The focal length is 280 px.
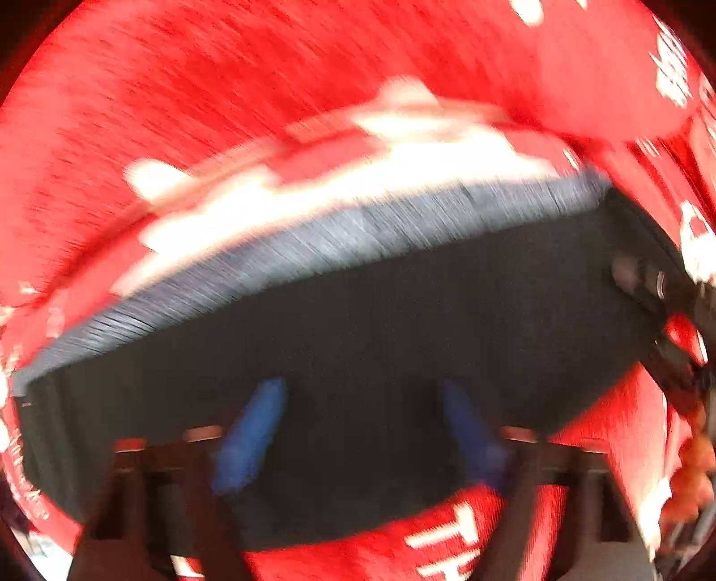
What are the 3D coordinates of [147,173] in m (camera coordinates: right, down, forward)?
(-0.119, -0.074, 0.108)

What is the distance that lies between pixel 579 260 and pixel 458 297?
129mm

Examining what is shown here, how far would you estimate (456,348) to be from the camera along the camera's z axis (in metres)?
0.162

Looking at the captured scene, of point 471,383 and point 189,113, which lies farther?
point 471,383

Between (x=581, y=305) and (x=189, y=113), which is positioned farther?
(x=581, y=305)

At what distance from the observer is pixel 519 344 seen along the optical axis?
16.3 centimetres

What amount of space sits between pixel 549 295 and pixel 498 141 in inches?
4.99

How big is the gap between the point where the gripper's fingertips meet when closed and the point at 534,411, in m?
0.128

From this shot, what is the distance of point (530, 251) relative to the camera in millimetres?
178

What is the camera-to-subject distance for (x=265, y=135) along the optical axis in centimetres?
12.6

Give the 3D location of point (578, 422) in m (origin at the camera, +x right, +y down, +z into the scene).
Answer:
(0.167, 0.090, 0.146)

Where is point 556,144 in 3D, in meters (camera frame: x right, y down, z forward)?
(0.183, -0.149, 0.175)

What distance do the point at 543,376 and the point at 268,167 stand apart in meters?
0.230

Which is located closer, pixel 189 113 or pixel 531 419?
pixel 189 113

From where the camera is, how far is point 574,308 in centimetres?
16.9

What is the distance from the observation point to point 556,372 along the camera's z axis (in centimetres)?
15.7

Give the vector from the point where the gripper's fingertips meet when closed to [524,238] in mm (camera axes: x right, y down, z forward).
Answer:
(126, -85, 49)

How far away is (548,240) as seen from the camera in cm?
18.0

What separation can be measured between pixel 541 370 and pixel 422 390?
9.0 centimetres

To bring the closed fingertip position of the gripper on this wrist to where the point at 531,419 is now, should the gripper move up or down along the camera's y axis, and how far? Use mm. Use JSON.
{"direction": "down", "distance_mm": 44}

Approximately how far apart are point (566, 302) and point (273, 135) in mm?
233

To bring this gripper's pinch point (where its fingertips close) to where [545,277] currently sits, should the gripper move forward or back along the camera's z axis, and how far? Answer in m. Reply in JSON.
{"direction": "forward", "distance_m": 0.043}

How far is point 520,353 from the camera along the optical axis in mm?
161

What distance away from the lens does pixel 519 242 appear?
0.178 metres

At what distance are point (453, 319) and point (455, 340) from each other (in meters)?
0.013
